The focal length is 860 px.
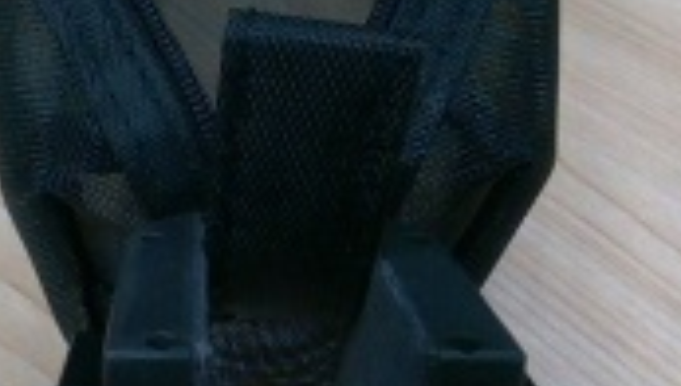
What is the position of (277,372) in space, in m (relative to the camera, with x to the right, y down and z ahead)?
(-0.009, 0.025, 0.119)

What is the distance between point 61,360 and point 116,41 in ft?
0.26

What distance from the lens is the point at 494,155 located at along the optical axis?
9.8 cm

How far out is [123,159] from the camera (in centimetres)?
8.8

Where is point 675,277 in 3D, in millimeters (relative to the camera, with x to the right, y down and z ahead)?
(62, 16, 174)

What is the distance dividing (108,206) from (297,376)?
0.04 metres

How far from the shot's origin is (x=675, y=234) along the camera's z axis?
0.18 meters

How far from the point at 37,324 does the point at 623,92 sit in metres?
0.14

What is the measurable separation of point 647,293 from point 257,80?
11.3 cm

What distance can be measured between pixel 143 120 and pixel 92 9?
13mm

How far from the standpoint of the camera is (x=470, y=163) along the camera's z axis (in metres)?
0.10

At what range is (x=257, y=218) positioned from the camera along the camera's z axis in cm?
8.9

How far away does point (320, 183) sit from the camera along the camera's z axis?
88mm

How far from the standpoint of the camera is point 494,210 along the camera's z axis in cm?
10.2

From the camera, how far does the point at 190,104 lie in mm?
90

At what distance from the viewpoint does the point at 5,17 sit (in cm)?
9.1

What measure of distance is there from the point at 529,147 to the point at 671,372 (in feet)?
0.26

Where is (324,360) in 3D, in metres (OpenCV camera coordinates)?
(-0.002, 0.022, 0.115)
